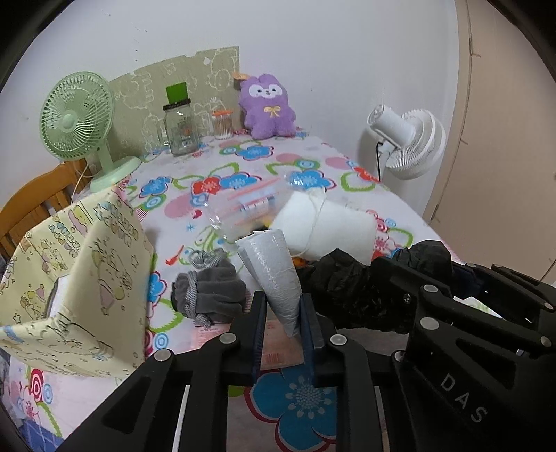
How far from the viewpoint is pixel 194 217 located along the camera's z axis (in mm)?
273

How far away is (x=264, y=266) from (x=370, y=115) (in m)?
0.73

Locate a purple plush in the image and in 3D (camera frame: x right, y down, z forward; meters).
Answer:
(267, 107), at (-0.032, -0.342, 0.465)

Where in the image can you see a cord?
(191, 294)

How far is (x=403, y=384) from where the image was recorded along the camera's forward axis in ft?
0.16

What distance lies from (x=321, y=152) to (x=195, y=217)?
0.978 ft

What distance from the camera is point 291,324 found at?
11.6cm

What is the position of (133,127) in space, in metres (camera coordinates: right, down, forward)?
(-0.448, -0.352, 0.466)

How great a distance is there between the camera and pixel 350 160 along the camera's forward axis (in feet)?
1.29

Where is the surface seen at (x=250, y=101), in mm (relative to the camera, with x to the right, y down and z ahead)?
(-77, -369, 465)

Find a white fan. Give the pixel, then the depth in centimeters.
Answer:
[406,139], 56.4 centimeters

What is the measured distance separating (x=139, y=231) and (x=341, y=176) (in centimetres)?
30.9

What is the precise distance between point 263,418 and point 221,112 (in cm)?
61.0

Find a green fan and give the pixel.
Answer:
(80, 117)

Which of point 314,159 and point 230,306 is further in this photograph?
point 314,159

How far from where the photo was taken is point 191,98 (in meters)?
0.48

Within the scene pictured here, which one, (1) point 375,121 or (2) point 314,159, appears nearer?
(2) point 314,159

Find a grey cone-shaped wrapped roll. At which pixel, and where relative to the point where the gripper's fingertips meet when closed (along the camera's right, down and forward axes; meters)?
(271, 271), offset (-0.005, -0.019, -0.012)

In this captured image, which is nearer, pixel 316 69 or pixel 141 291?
pixel 141 291

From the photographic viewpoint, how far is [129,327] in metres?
0.13

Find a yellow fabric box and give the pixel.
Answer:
(73, 285)

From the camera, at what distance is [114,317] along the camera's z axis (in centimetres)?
11.1

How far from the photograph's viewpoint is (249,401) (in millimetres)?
121
